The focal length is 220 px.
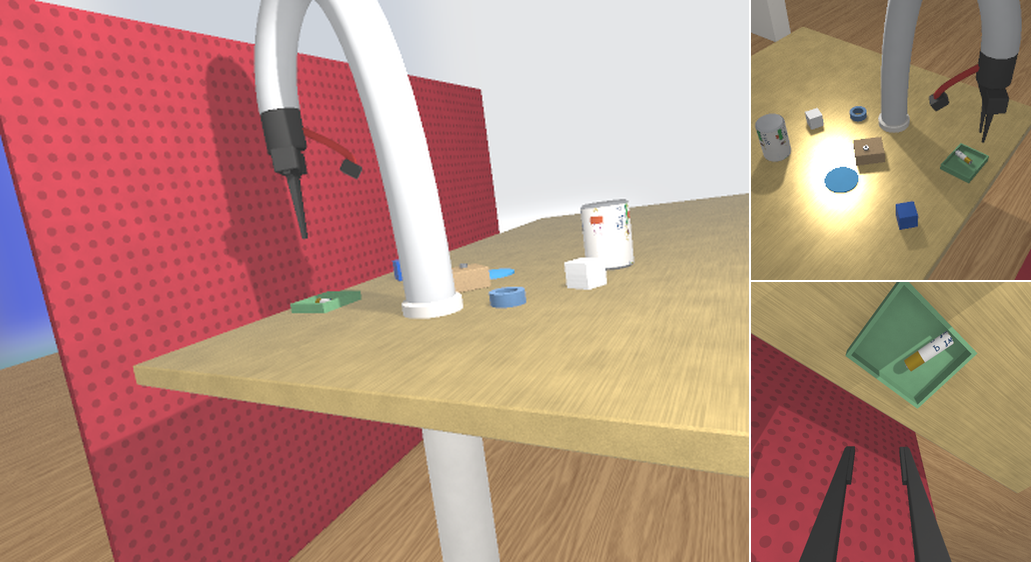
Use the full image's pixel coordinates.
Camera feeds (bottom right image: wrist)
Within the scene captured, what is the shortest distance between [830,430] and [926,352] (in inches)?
13.65

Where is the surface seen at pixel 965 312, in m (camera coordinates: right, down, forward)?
(0.072, -0.107, 0.214)

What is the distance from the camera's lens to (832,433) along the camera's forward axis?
0.501 m

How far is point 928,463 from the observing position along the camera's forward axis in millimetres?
1282

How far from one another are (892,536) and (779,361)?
498mm

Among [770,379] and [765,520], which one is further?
[770,379]

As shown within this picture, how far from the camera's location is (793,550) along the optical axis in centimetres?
29.1

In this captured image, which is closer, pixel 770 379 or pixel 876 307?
pixel 876 307

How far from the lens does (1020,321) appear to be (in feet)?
0.733

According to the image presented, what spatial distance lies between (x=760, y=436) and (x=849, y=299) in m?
0.293

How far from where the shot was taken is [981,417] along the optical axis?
29.5cm

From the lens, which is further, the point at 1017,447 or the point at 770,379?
the point at 770,379

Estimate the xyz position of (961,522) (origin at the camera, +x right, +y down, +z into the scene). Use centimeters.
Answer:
(53.7, 77.5, 171.1)

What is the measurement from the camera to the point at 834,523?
9.6 cm

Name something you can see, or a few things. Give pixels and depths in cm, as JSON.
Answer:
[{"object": "battery", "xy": [929, 351], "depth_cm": 21.8}, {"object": "tray", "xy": [905, 340], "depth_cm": 22.3}]

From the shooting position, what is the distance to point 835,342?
0.222 metres

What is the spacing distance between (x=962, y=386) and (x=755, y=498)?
0.318 metres

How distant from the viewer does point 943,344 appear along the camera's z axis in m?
0.214
